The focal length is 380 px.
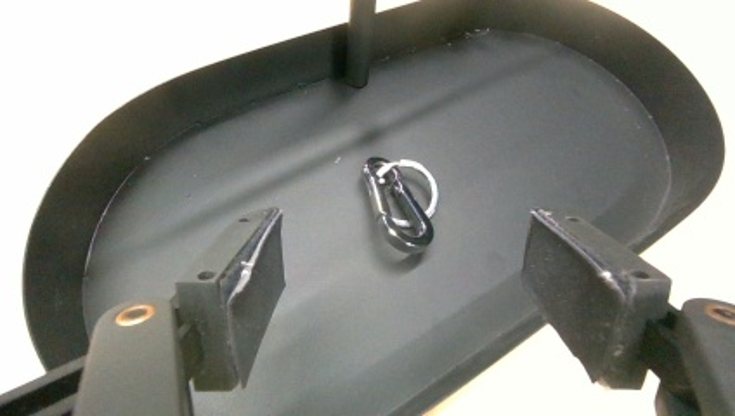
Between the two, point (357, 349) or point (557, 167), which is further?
point (557, 167)

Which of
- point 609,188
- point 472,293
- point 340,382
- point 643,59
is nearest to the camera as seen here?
point 340,382

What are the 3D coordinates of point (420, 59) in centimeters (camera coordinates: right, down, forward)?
(3.0, -8.5, 21.4)

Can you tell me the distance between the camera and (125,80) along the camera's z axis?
0.610 ft

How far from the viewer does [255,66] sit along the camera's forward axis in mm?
172

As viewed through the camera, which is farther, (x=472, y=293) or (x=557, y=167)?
(x=557, y=167)

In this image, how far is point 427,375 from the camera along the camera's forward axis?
13.7cm

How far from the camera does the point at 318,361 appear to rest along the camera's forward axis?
13.5 cm

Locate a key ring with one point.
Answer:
[401, 203]

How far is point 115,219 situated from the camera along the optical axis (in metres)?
0.15

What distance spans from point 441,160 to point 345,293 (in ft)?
0.26

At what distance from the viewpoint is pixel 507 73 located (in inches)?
8.54

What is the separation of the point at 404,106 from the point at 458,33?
2.81 inches

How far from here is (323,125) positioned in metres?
0.18

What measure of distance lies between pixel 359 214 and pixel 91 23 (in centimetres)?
18.2

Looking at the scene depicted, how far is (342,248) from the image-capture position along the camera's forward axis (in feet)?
0.51

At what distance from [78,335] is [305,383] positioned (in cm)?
7.8

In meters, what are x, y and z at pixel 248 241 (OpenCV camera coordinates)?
(-0.026, 0.007, 0.082)
